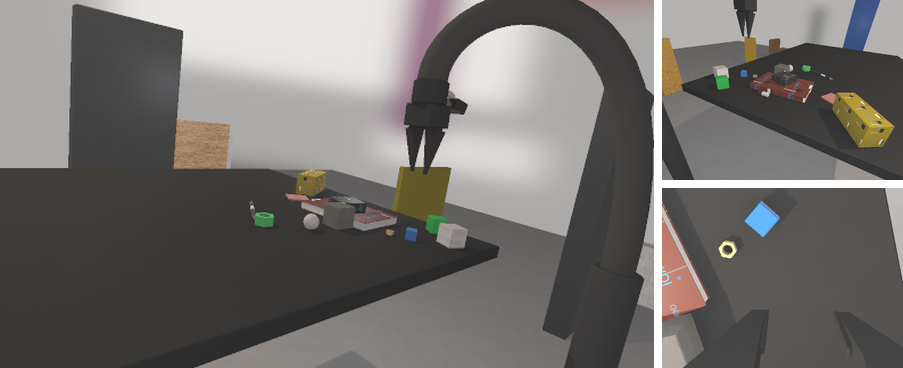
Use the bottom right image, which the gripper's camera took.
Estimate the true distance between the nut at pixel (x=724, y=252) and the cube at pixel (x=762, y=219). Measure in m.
0.058 metres.
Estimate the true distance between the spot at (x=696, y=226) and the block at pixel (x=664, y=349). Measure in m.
0.126 metres.
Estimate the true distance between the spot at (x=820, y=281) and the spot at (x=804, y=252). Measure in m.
0.037 metres.
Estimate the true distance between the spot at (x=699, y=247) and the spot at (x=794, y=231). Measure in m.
0.101 metres.
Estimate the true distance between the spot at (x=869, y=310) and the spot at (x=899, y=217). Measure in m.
0.865 metres.
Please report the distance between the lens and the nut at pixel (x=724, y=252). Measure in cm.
29.3 centimetres.
